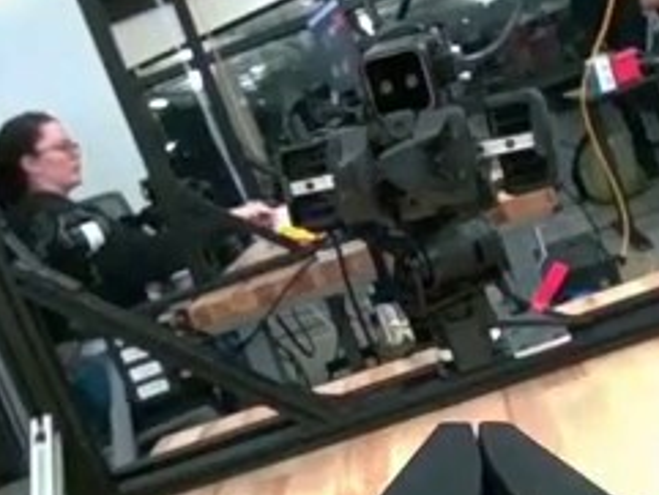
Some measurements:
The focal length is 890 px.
[INFO] camera-nearest of the spot at (220, 228) and the spot at (247, 463): the spot at (247, 463)
[INFO] camera-nearest of the spot at (509, 335) and the spot at (654, 460): the spot at (654, 460)
[INFO] camera-nearest of the spot at (222, 430) and the spot at (395, 244): the spot at (395, 244)
[INFO] the spot at (351, 263) depth: 193cm
[INFO] the spot at (247, 463) / the spot at (654, 460) distance: 39cm
[INFO] direct distance the spot at (222, 430)–the spot at (220, 228): 137cm
